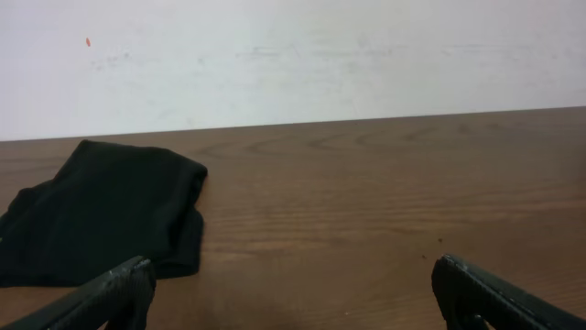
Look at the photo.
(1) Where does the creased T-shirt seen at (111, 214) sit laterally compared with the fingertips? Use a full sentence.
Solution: The left-right offset of the creased T-shirt seen at (111, 214) with respect to the end effector is 20.4 cm to the left.
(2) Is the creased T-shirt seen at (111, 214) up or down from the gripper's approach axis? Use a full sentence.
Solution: In the gripper's frame, the vertical direction toward the creased T-shirt seen at (111, 214) is down.
